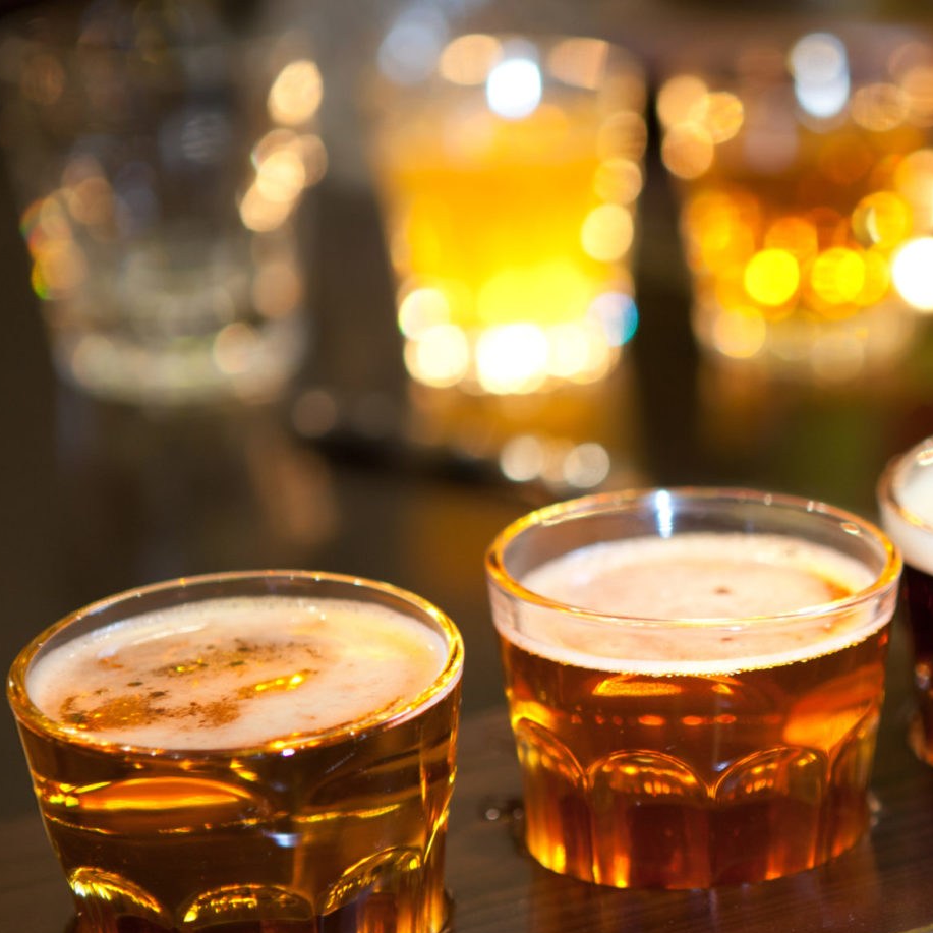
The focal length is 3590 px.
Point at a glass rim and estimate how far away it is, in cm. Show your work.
Pixel: (223, 584)
Endpoints: (7, 678), (463, 645)
Size in the image = √((463 - 7)² + (678 - 645)²) = 457 px
Real size ≈ 7.6 cm
Distance = focal length × real size / size in the image = 3590 × 7.6 / 457 = 59.7 cm
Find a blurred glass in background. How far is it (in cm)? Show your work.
Pixel: (510, 208)
Endpoints: (502, 37), (518, 391)
Size in the image = √((518 - 502)² + (391 - 37)²) = 354 px
Real size ≈ 9.5 cm
Distance = focal length × real size / size in the image = 3590 × 9.5 / 354 = 96.3 cm
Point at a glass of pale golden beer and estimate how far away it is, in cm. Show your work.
Pixel: (243, 777)
Endpoints: (40, 802), (451, 753)
Size in the image = √((451 - 40)² + (802 - 753)²) = 414 px
Real size ≈ 6.8 cm
Distance = focal length × real size / size in the image = 3590 × 6.8 / 414 = 59.0 cm
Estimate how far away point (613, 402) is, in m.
0.96
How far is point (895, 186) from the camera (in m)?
0.99
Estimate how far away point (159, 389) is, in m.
0.97
